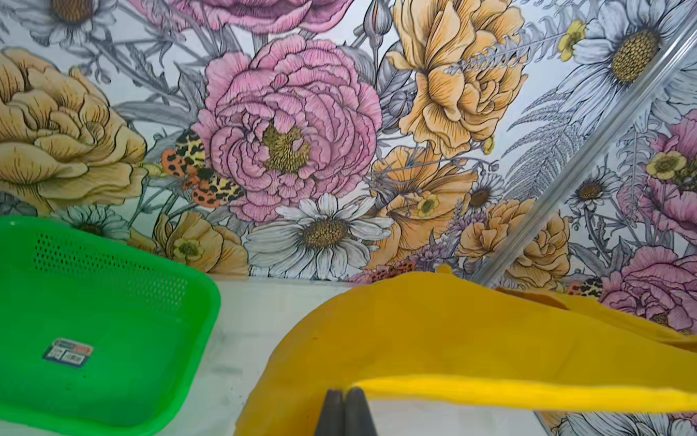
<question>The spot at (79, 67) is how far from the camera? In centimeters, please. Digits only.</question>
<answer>47.2</answer>
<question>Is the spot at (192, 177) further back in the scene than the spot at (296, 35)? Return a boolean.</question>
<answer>true</answer>
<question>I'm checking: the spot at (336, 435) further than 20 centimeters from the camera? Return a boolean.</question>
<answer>false</answer>
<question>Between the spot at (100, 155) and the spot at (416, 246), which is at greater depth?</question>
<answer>spot at (416, 246)</answer>
